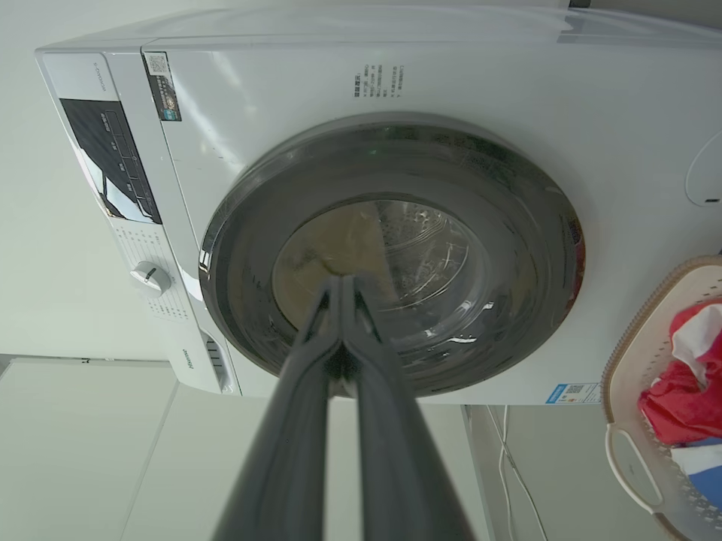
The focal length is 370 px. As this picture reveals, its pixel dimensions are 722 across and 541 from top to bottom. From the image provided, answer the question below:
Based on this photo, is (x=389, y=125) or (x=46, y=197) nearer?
(x=389, y=125)

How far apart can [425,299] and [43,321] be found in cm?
149.5

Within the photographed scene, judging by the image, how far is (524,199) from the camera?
15.59 inches

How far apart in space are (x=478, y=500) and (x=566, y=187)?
1200 mm

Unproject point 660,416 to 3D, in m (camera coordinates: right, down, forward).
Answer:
(0.383, 0.188, 0.486)

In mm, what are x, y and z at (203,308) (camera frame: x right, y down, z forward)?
(-247, 59, 562)

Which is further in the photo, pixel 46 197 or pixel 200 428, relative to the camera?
pixel 200 428

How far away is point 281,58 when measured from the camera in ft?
1.120

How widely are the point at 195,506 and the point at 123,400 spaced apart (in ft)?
1.712

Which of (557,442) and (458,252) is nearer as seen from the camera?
(458,252)

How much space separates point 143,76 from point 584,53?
42.6cm

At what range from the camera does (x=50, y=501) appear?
1069 mm

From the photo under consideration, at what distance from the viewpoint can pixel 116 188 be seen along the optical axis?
443mm

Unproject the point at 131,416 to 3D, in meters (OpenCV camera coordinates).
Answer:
(-0.844, 0.539, 1.299)

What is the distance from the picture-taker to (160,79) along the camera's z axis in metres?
0.352

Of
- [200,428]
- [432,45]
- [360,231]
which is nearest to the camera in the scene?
[432,45]

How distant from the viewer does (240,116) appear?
0.375 meters

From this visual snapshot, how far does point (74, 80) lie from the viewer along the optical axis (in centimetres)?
36.2

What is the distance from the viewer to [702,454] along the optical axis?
1.342 feet

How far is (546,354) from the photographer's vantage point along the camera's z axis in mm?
629

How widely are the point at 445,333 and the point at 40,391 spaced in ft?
5.343

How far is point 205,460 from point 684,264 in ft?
4.409

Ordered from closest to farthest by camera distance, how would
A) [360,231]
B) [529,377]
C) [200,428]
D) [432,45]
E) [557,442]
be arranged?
[432,45], [360,231], [529,377], [557,442], [200,428]
